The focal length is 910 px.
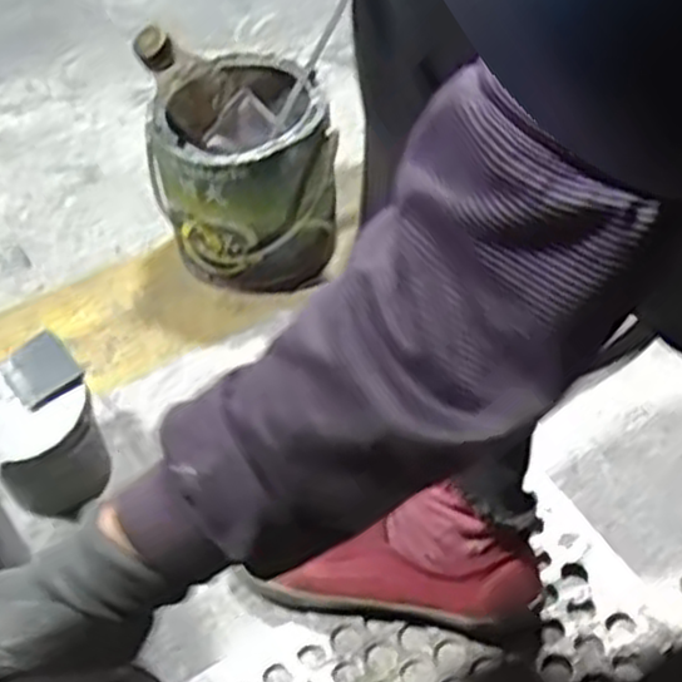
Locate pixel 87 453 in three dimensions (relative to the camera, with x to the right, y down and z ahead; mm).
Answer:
(-196, 87, 700)

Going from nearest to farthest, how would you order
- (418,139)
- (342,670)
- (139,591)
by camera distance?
(418,139)
(139,591)
(342,670)

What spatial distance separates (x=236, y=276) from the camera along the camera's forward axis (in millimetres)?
842

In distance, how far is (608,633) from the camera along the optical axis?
608mm

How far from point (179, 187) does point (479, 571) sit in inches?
16.40

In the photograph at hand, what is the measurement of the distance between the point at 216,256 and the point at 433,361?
0.54 m

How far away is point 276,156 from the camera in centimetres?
77.4

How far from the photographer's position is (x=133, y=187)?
38.93 inches

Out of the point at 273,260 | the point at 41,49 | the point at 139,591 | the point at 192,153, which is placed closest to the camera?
the point at 139,591

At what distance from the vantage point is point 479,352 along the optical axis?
1.043 ft

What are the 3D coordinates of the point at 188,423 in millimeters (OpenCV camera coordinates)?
(-63, 34, 377)

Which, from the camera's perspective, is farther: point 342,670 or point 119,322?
point 119,322

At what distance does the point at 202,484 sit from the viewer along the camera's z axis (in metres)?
0.36

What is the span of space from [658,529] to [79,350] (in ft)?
1.68

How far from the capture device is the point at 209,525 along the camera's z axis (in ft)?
1.20

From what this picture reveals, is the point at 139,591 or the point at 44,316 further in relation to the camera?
the point at 44,316

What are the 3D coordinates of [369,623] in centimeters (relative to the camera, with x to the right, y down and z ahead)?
(2.0, 19.7, 62.7)

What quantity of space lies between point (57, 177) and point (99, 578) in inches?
27.30

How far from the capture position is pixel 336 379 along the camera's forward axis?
1.110 feet

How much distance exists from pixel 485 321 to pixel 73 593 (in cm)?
22.1

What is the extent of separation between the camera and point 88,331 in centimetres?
84.0

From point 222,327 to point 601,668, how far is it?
17.20 inches

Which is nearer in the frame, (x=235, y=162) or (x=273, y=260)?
(x=235, y=162)
